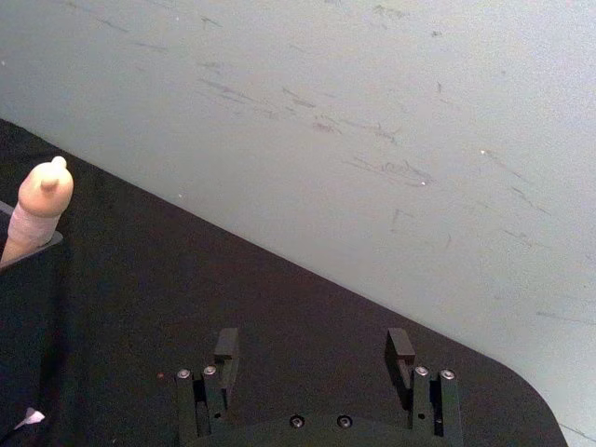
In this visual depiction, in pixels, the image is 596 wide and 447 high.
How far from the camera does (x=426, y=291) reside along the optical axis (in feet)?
1.404

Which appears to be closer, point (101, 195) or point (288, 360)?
point (288, 360)

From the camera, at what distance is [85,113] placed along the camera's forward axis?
0.471 meters

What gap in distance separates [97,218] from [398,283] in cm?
34.5

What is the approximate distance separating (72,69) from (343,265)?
416 mm

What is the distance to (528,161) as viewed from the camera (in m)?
0.351

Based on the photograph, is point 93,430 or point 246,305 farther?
point 246,305

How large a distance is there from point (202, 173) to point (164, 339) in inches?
8.90

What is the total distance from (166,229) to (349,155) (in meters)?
0.221

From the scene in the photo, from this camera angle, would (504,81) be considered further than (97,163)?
No

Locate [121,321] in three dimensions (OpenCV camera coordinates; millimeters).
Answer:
(-138, 77, 288)

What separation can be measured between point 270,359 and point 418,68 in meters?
0.301

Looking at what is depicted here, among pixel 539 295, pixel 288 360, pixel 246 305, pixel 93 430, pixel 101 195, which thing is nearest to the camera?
pixel 93 430

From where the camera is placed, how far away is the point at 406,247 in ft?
1.363

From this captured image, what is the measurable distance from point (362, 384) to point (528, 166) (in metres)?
0.260

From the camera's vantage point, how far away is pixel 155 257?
367 millimetres

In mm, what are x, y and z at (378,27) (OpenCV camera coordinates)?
(78, -187, 346)

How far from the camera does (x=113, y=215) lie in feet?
1.320

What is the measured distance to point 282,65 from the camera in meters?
0.382

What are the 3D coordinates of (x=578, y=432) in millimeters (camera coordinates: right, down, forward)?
(338, 250, 436)

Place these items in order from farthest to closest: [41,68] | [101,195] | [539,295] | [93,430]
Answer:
1. [41,68]
2. [101,195]
3. [539,295]
4. [93,430]

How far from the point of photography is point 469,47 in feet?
1.087

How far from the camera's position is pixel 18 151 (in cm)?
44.4
